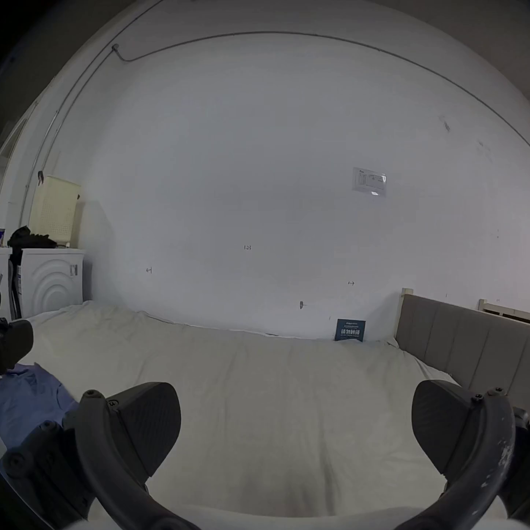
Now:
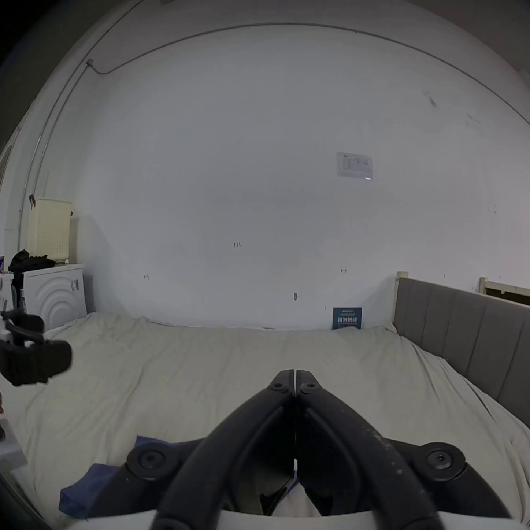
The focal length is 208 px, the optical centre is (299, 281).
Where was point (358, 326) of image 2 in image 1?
[361, 339]
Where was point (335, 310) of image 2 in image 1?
[339, 321]
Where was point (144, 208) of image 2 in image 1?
[155, 200]
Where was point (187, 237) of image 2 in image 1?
[196, 235]
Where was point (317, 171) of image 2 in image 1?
[333, 183]
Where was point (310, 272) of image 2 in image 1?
[318, 281]
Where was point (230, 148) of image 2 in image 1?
[249, 150]
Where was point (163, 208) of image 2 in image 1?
[175, 202]
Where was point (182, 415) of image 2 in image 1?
[188, 418]
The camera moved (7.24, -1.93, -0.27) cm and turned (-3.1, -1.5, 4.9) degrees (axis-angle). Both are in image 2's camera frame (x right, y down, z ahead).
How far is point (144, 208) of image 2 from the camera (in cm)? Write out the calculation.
In image 1: (155, 200)
Lens distortion: too large to triangulate
Estimated depth ~ 107.4 cm
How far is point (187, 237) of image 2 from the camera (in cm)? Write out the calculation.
In image 1: (196, 235)
Lens distortion: too large to triangulate
Estimated depth ~ 111.5 cm
